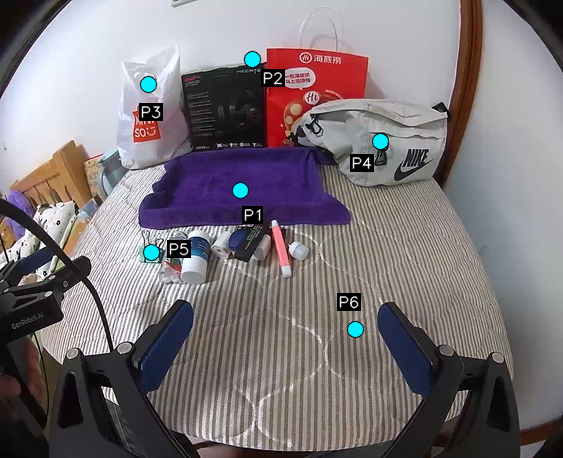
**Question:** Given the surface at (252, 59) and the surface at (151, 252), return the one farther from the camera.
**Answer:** Farther: the surface at (252, 59)

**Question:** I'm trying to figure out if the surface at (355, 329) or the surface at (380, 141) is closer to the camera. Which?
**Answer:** The surface at (355, 329), by the look of it.

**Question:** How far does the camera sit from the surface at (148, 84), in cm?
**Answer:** Estimated at 36.1cm.

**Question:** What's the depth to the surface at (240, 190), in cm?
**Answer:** It's 41.4cm away.

